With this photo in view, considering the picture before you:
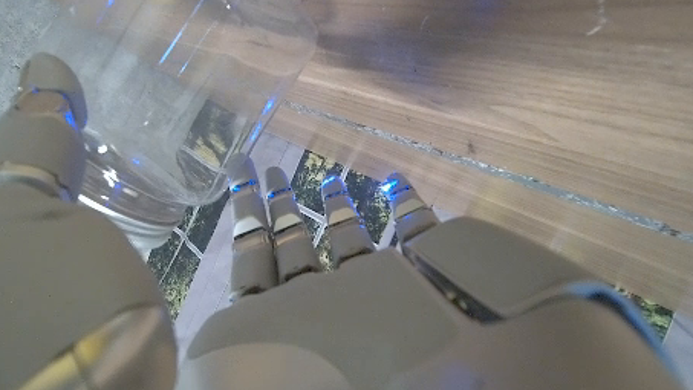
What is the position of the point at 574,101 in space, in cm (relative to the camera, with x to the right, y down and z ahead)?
(9.2, -3.6, 15.9)

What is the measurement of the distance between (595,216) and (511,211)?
9.8cm

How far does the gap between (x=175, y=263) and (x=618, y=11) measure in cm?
89.2

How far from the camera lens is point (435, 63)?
0.585 ft

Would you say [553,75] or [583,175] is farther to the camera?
[583,175]

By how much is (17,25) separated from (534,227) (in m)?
0.854

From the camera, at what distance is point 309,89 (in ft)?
1.027

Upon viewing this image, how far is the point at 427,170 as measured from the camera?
0.380 m

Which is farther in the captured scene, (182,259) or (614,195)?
(182,259)

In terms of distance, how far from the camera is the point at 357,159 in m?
0.534

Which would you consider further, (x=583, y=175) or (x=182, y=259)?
(x=182, y=259)

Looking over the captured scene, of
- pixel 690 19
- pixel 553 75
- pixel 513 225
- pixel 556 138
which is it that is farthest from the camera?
pixel 513 225

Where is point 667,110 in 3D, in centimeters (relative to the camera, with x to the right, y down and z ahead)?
(11.1, -2.8, 14.1)

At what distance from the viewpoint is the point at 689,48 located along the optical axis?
113 mm

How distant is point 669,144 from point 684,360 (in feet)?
1.250

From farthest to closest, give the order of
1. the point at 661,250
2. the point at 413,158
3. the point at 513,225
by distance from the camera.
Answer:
the point at 513,225
the point at 413,158
the point at 661,250

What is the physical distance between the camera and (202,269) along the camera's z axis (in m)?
0.758

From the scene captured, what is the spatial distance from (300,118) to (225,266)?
41.5cm

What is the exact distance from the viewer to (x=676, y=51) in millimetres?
116

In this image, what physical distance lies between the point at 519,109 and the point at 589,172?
0.061 metres

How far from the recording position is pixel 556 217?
318mm

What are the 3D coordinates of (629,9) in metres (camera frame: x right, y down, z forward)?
(0.077, -0.047, 0.109)

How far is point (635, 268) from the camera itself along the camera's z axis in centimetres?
34.8
